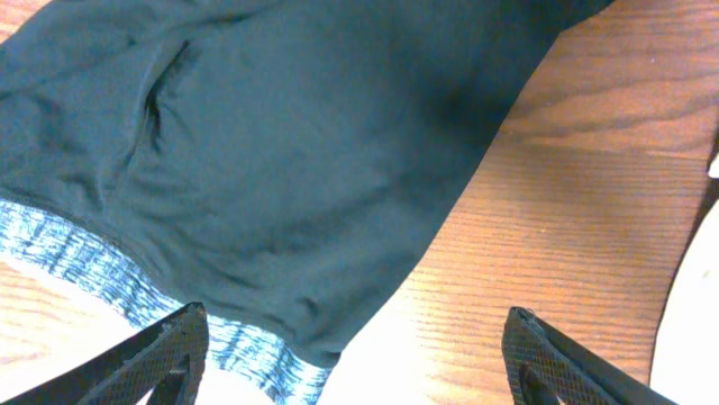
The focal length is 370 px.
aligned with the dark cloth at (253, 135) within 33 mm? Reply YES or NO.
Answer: NO
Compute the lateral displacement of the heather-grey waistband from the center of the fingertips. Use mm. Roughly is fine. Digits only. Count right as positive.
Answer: -221
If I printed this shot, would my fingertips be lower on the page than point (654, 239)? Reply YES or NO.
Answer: YES
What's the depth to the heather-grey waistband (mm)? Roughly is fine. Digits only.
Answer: 256
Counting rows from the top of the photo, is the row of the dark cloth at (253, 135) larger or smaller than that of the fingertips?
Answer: smaller
